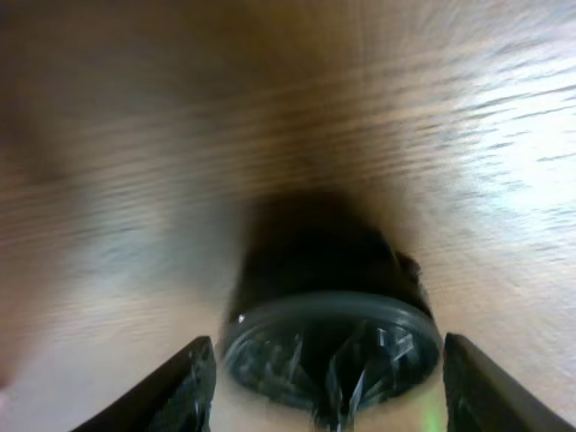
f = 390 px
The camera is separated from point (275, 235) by nine centimetres.
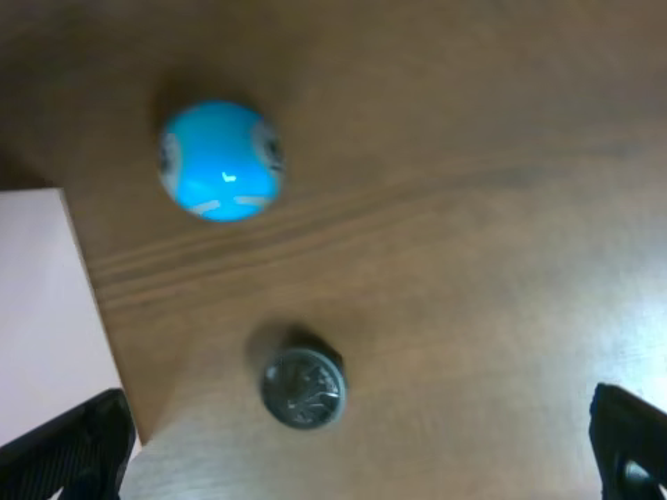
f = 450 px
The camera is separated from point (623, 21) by twenty-two centimetres.
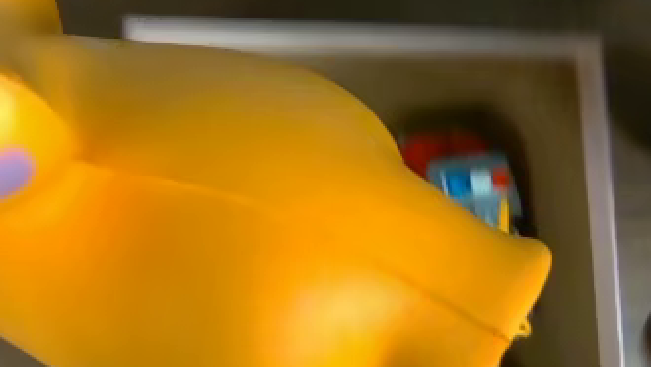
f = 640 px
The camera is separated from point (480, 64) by twenty-eight centimetres.
